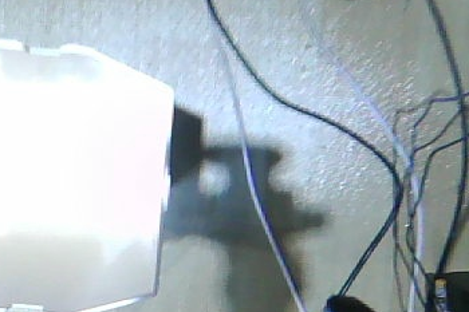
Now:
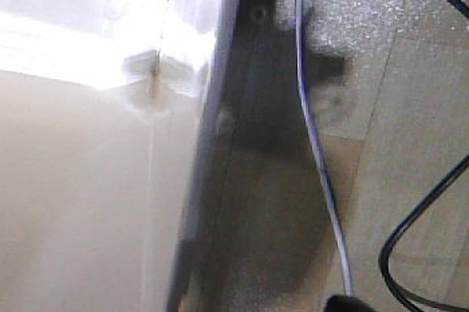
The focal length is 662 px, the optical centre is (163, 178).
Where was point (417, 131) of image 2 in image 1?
[340, 220]
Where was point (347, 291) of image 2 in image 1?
out of view
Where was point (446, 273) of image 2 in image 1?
out of view
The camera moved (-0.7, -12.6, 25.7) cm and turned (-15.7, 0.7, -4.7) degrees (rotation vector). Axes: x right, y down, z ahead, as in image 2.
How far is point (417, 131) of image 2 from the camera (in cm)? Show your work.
In image 1: (340, 220)
Lens distortion: small
With the camera's turn undone = (340, 220) rotated by (15.7, -0.7, 4.7) degrees = (338, 51)
Disparity in y = 51 - 131 = -80 px
Pixels from centre = 51 - 178 = -127 px
Depth = (focal length * move down - pixels from centre * move ahead) / disparity = (662 * (-12.6) - (-127) * 25.7) / (-80) = (-8341.2 - (-3263.9)) / (-80) = -5077.3 / (-80) = 63.5 cm
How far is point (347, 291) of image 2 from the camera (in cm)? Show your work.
In image 1: out of view, so can't triangulate
Depth ~ 69.0 cm
